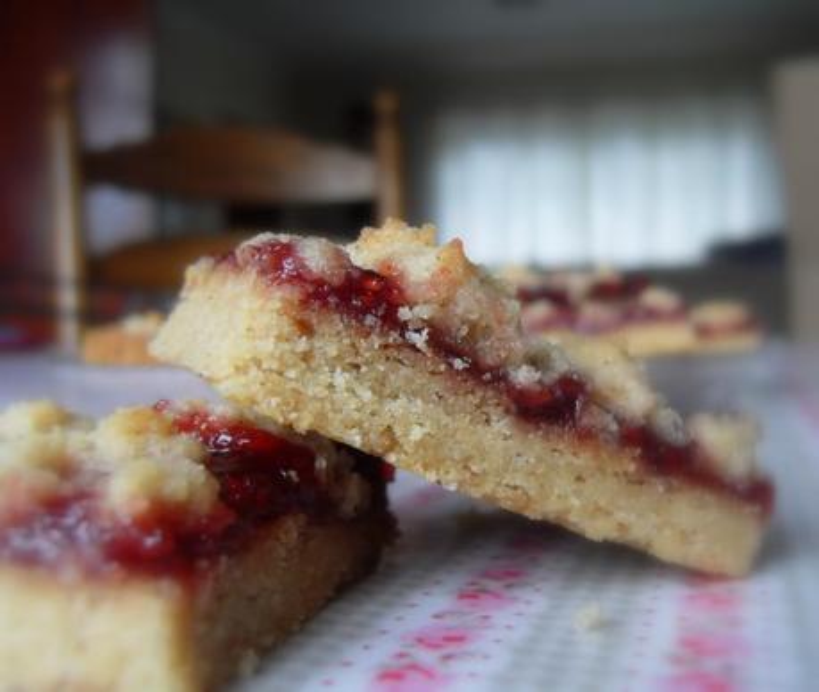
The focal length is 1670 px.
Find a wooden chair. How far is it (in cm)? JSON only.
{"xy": [200, 179], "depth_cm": 197.3}
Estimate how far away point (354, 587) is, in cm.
89.6
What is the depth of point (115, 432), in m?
0.836
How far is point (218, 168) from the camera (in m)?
1.978
